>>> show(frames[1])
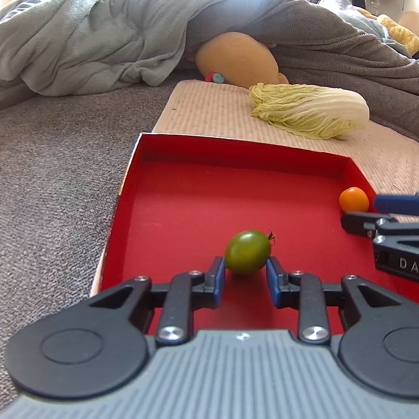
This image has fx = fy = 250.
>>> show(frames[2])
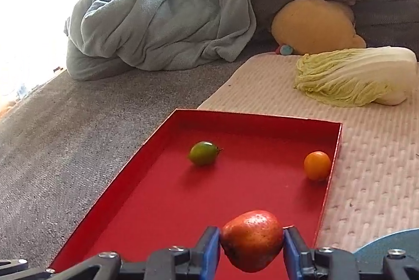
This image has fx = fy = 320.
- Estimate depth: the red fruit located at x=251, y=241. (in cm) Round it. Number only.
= 13
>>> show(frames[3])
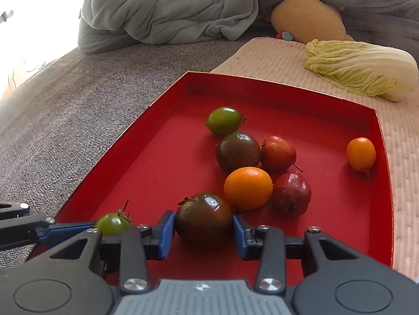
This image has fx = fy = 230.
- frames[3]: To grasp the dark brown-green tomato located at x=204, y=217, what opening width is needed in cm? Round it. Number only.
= 3
